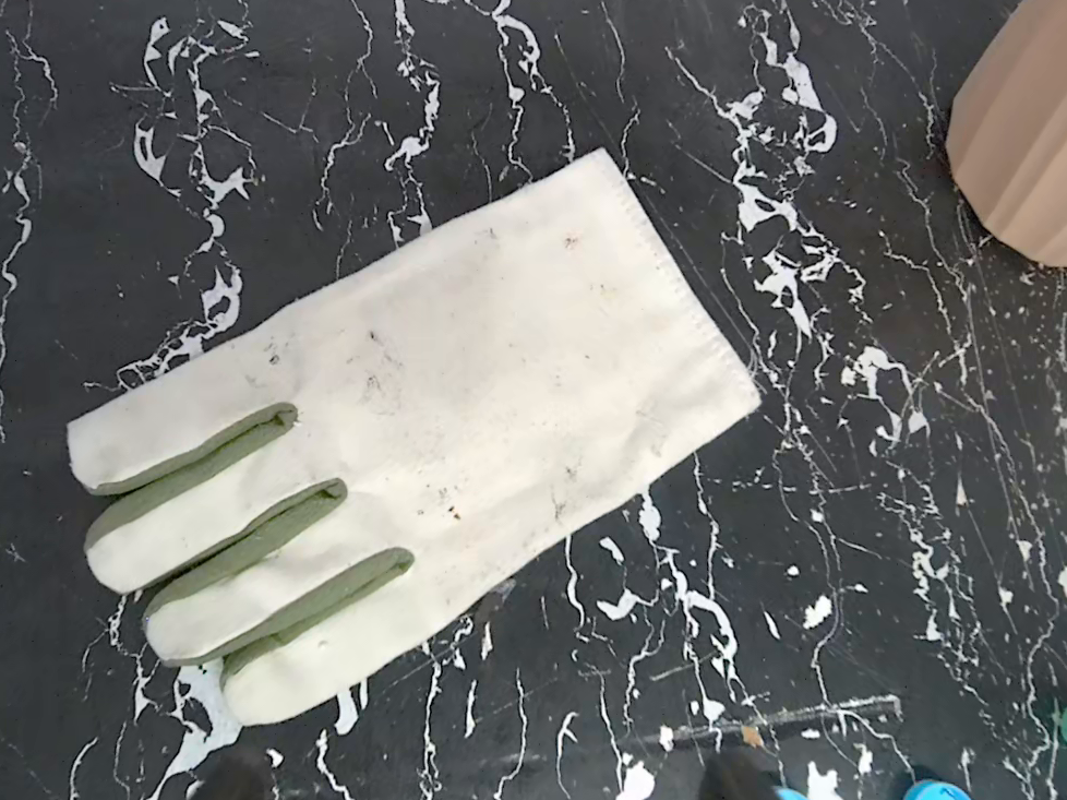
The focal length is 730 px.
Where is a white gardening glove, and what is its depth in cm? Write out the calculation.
Pixel: (451, 406)
Edge pixels: (169, 577), (691, 294)
Span in the image = sqrt((691 - 169)^2 + (577 - 294)^2) = 594 px
Actual span ≈ 23.5 cm
Depth = focal length * actual span / span in the image = 730 * 23.5 / 594 = 28.9 cm
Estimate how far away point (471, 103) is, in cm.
34.3
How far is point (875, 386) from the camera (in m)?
0.321
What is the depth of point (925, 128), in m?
0.358
